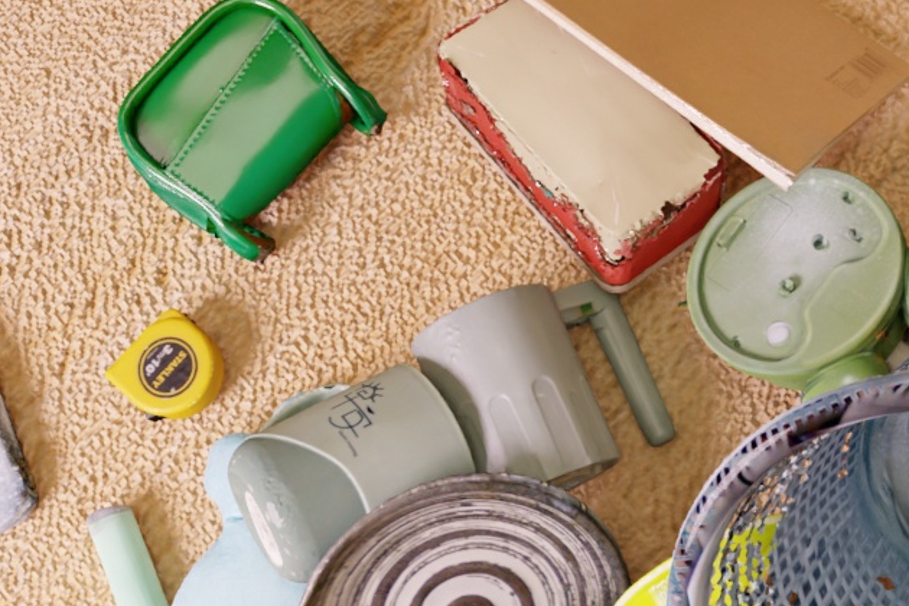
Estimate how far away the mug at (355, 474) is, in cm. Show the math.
Edge pixels: (249, 528), (444, 399)
Actual span ≈ 12.3 cm
Span in pixels = √((444 - 249)² + (528 - 399)²) = 234 px
Focal length ≈ 1320 px
Distance from the camera = focal length · actual span / span in pixels = 1320 · 12.3 / 234 = 69.4 cm
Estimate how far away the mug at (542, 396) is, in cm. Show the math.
Edge pixels: (454, 416), (635, 335)
Actual span ≈ 10.8 cm
Span in pixels = √((635 - 454)² + (416 - 335)²) = 198 px
Distance from the camera = focal length · actual span / span in pixels = 1320 · 10.8 / 198 = 72.0 cm
